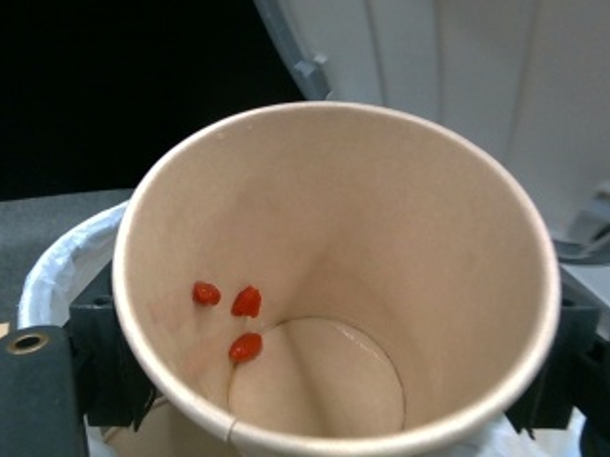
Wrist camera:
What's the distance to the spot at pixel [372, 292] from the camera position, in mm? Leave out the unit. 138
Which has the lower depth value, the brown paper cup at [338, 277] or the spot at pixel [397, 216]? spot at pixel [397, 216]
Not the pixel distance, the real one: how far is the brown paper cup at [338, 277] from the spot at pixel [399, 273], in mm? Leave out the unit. 28
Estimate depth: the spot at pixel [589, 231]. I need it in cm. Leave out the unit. 15.9
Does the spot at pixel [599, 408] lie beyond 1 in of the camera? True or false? true
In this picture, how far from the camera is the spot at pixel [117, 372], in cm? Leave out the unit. 7.2
